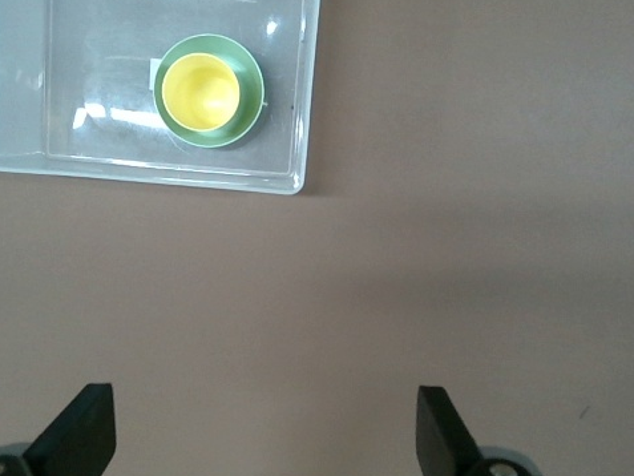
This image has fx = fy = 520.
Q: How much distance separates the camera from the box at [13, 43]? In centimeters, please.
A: 51.6 centimeters.
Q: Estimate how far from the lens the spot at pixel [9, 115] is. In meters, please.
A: 0.524 meters.
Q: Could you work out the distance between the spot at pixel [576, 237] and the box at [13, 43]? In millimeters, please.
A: 668 millimeters.
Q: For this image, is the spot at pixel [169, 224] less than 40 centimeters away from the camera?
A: No.
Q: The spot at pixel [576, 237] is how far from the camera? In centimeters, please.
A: 62.8 centimeters.
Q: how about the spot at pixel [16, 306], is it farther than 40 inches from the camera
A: No.
